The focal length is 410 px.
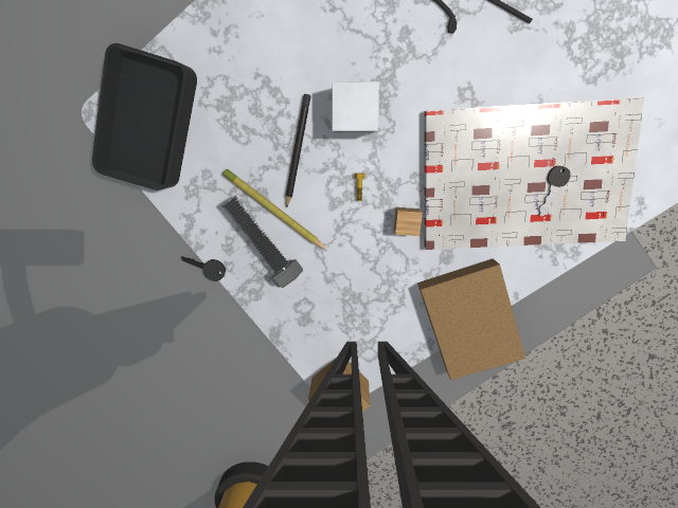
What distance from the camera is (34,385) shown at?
51.0 centimetres

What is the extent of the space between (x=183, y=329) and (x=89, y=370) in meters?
0.136

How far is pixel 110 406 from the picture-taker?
1.686 ft

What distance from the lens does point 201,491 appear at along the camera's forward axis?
21.43 inches

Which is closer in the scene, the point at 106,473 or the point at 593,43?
the point at 593,43

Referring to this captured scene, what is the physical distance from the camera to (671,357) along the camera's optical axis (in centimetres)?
122.7

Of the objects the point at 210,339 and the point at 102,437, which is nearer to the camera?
the point at 210,339

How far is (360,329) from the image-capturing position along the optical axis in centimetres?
47.0

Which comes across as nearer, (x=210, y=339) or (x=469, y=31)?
(x=469, y=31)

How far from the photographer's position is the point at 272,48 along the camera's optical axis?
394 mm

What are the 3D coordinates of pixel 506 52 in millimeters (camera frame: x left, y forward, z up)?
(-160, 388, 192)

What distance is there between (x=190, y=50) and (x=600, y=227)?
44.7 centimetres

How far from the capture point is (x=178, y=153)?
1.348 ft

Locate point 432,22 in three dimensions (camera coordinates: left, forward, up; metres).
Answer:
(-0.088, 0.384, 0.218)

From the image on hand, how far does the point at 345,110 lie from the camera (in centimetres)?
36.8

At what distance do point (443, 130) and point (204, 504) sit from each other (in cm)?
55.9

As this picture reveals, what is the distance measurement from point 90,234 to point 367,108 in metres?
0.333
